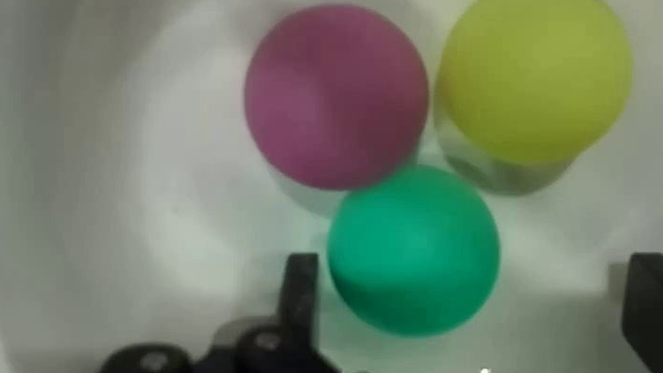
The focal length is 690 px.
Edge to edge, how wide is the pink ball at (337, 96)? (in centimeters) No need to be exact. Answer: 4 centimeters
